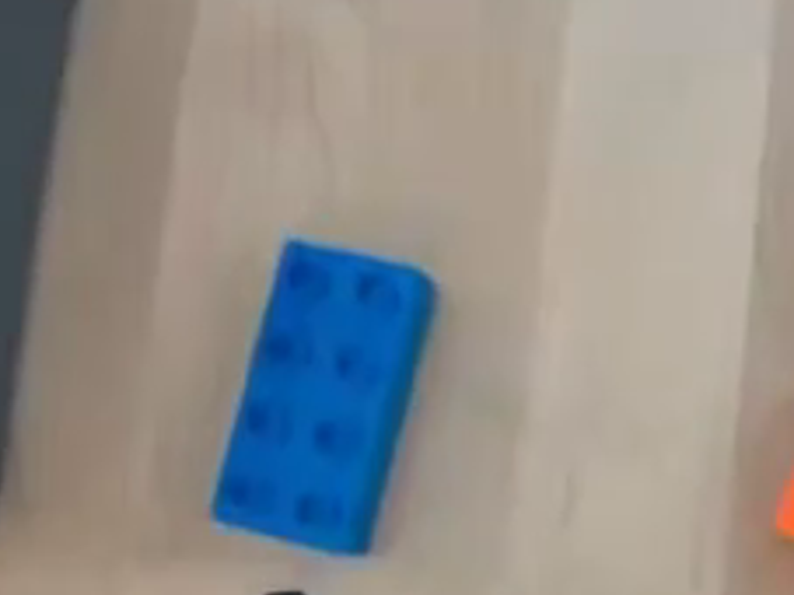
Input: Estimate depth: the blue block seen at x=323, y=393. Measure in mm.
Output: 240 mm
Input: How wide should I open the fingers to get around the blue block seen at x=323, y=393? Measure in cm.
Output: 3.5 cm
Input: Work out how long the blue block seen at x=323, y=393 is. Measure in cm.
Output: 6.3 cm
